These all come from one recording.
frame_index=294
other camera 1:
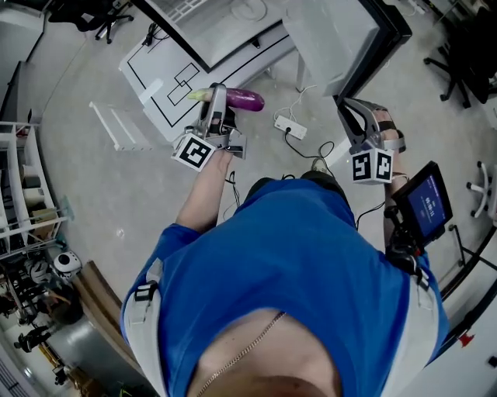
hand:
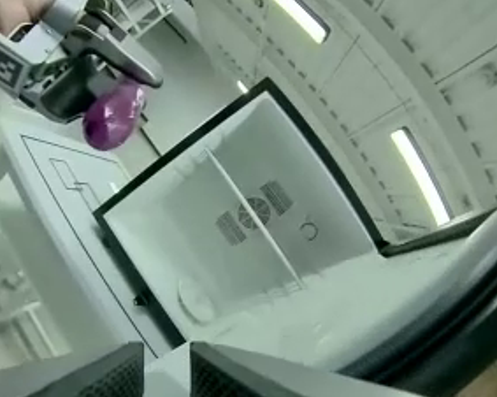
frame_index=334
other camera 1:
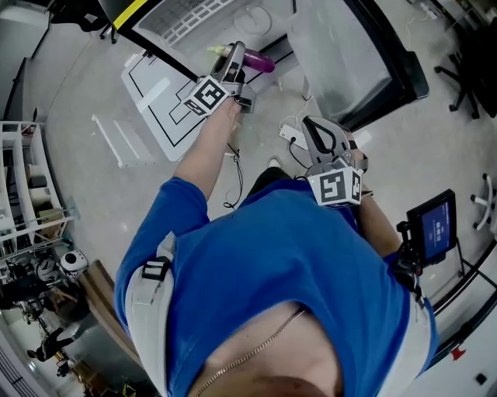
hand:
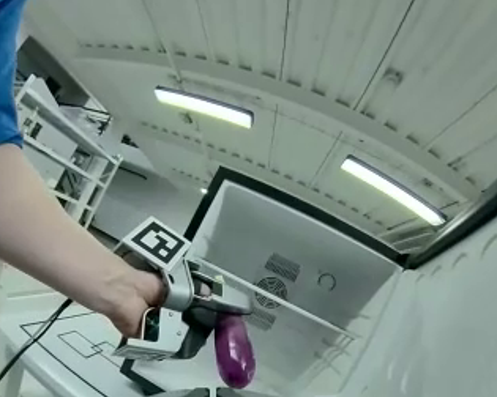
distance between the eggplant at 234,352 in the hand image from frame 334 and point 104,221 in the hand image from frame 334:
18.4ft
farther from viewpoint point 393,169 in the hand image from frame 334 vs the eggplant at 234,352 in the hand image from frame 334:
Point 393,169 in the hand image from frame 334
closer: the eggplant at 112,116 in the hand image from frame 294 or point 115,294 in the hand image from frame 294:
The eggplant at 112,116 in the hand image from frame 294
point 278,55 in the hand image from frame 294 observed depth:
12.7ft
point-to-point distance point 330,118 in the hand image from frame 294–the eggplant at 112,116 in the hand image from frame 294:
13.5ft
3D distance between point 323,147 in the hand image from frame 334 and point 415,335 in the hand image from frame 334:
9.4ft
